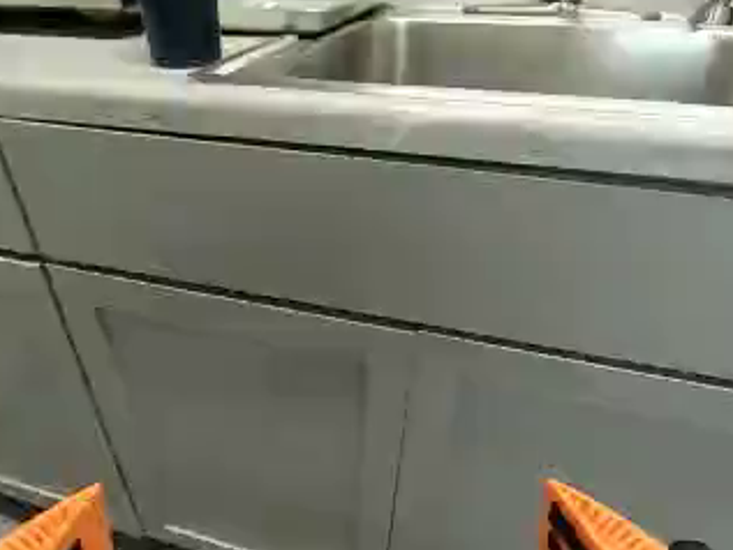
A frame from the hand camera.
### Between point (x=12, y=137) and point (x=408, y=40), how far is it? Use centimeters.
56.2 cm

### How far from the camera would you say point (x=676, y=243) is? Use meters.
0.454 m

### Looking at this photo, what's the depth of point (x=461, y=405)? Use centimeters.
58.2 cm

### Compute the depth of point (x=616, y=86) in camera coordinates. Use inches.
33.1 in

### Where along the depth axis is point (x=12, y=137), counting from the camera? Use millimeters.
564 mm

